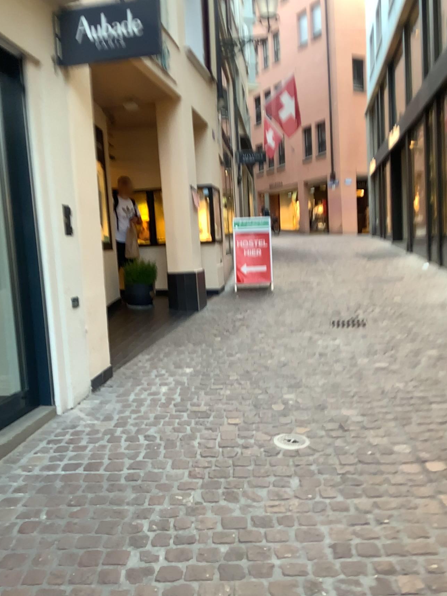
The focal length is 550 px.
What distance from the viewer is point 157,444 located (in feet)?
10.2

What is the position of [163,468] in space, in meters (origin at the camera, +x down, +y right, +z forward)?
(0.87, -0.31, 2.83)

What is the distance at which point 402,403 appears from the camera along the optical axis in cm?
361

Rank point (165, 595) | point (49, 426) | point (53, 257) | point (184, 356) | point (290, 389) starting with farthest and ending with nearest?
point (184, 356)
point (290, 389)
point (53, 257)
point (49, 426)
point (165, 595)

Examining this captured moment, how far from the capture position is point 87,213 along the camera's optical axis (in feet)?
13.4

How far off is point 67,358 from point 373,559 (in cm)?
241

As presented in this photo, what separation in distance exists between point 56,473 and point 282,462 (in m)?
1.15

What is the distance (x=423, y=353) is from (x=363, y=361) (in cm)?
52

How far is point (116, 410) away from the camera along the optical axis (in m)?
3.68

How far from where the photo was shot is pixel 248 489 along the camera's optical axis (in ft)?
8.50

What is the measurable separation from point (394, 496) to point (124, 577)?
48.7 inches

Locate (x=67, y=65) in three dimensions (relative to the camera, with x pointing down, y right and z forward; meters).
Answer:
(-1.60, -1.07, 3.78)

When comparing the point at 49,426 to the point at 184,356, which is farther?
the point at 184,356

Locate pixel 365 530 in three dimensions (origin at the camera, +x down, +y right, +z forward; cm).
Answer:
(94, 58, 224)

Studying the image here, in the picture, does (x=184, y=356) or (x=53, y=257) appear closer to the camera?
(x=53, y=257)

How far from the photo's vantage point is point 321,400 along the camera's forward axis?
147 inches

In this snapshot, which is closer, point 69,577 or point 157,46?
point 69,577

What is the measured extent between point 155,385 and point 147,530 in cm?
195

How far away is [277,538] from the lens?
220 cm

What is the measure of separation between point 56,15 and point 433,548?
378cm

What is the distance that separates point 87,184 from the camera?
4.08 m

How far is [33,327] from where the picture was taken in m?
3.68

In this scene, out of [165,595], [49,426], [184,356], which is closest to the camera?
[165,595]
